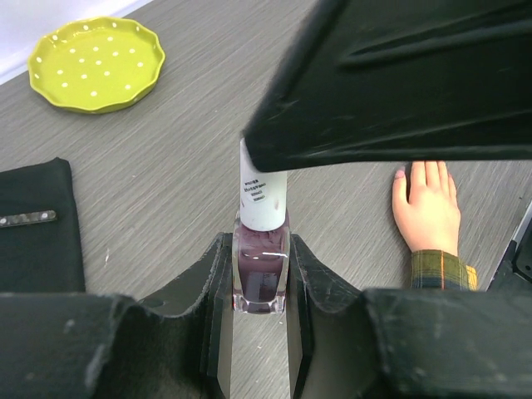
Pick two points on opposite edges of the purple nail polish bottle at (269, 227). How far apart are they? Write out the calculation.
Real span: about 1.9 cm
Endpoints: (234, 225), (288, 229)
Apparent span = sqrt((288 - 234)^2 + (229 - 225)^2) = 54 px
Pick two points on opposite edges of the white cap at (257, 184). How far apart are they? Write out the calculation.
Real span: about 1.4 cm
Endpoints: (240, 184), (286, 184)
Apparent span = 286 - 240 = 46 px
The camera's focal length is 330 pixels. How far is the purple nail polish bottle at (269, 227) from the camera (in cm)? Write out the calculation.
Distance from the camera = focal length * real span / apparent span = 330 * 1.9 / 54 = 11.6 cm
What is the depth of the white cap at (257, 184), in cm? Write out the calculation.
Distance from the camera = focal length * real span / apparent span = 330 * 1.4 / 46 = 10.0 cm
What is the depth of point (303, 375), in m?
0.076
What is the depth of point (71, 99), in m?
0.463
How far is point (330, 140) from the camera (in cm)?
7.8
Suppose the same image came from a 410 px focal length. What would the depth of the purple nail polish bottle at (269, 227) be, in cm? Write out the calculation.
Distance from the camera = focal length * real span / apparent span = 410 * 1.9 / 54 = 14.4 cm
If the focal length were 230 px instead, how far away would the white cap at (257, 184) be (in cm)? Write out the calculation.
Distance from the camera = focal length * real span / apparent span = 230 * 1.4 / 46 = 7.0 cm
